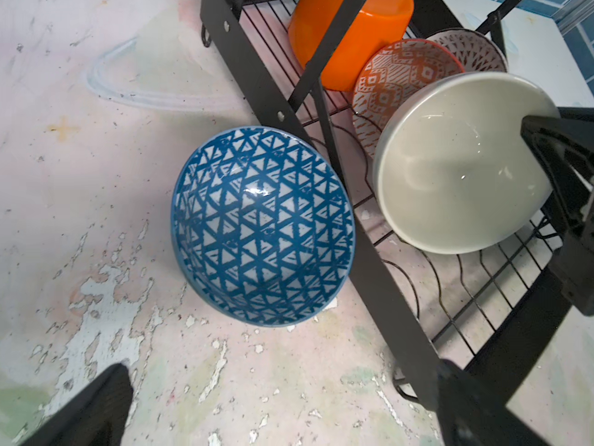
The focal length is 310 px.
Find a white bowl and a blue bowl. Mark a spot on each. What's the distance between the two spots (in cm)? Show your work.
White bowl: pixel (461, 181), depth ≈ 21.7 cm
Blue bowl: pixel (260, 206), depth ≈ 23.8 cm
Difference across the image ≈ 14.4 cm
Depth difference = 23.8 - 21.7 = 2.1 cm
Straight-line distance = √(difference across the image² + depth difference²) = √(14.4² + 2.1²) = 14.6 cm
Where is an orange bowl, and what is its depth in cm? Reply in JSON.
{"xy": [382, 19], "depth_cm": 26.3}
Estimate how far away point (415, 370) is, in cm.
23.0
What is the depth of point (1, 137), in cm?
24.3
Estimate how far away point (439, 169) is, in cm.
21.7
